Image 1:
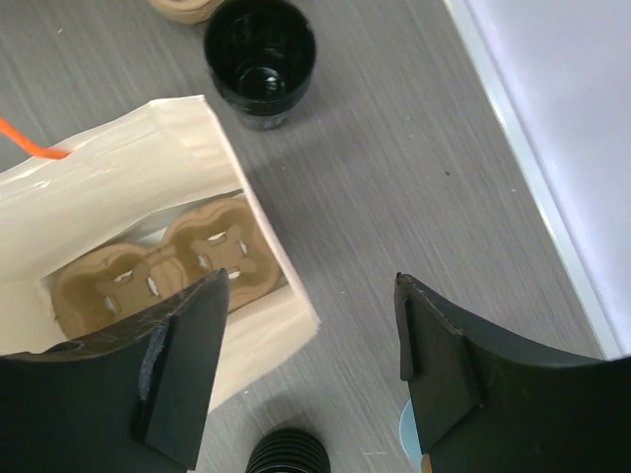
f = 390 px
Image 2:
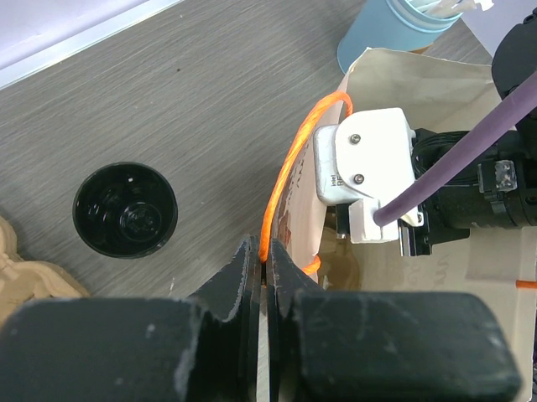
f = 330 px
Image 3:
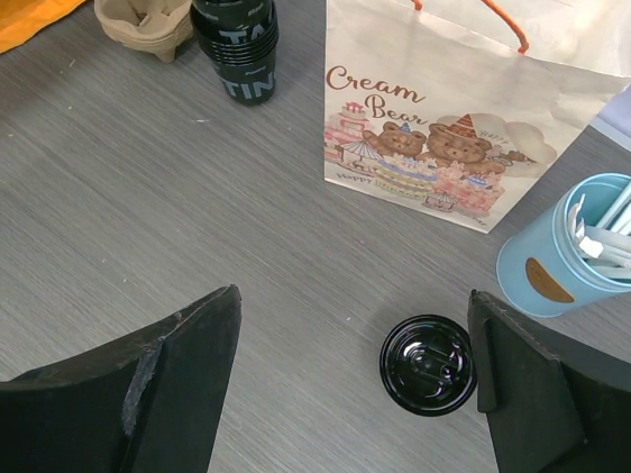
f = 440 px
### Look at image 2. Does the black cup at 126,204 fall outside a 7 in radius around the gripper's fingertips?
Yes

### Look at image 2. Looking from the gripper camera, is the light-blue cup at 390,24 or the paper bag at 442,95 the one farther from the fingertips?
light-blue cup

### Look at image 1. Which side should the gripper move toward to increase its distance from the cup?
right

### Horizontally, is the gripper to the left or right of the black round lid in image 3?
left

